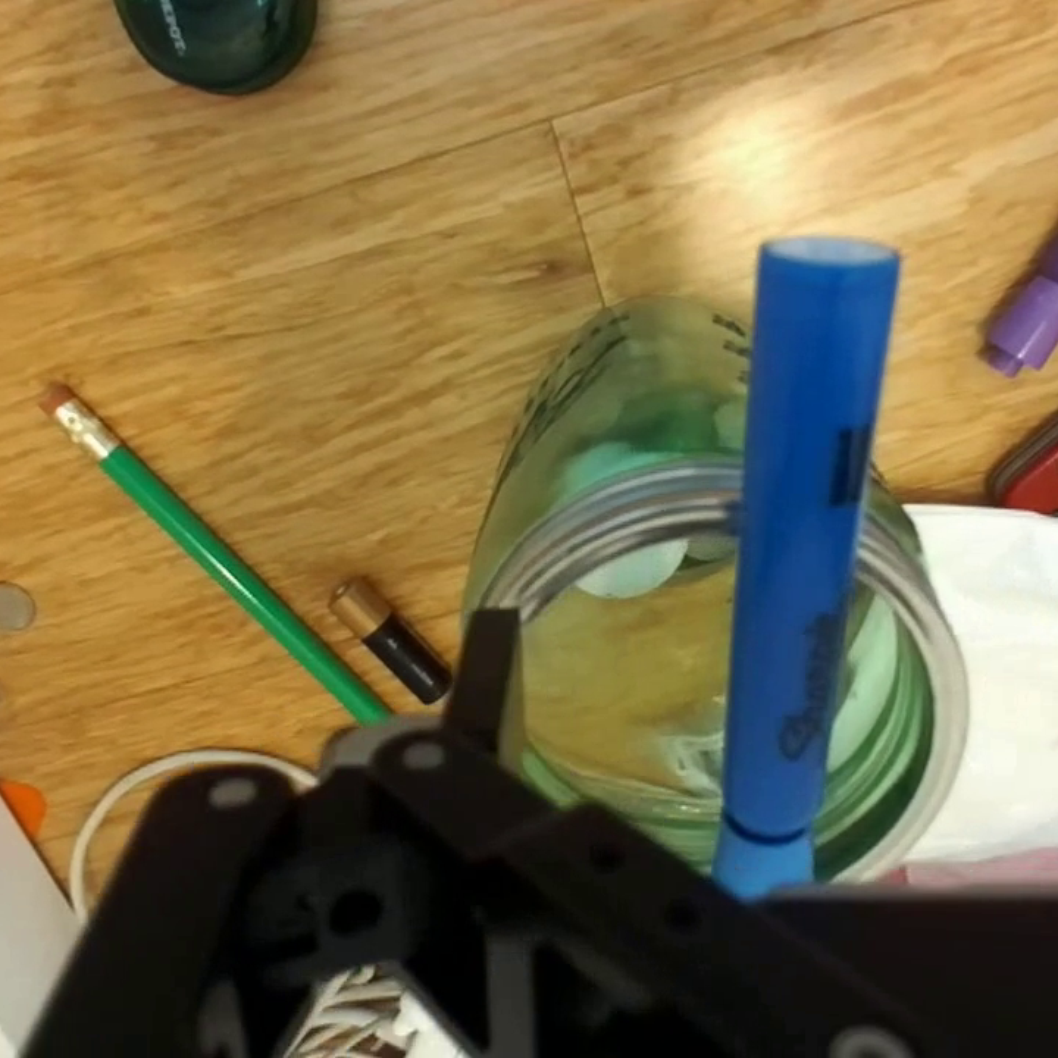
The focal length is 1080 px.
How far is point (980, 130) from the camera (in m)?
0.300
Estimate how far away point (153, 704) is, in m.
0.375
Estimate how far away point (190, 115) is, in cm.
30.1
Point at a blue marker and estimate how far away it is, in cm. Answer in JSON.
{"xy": [807, 557], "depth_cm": 15.2}
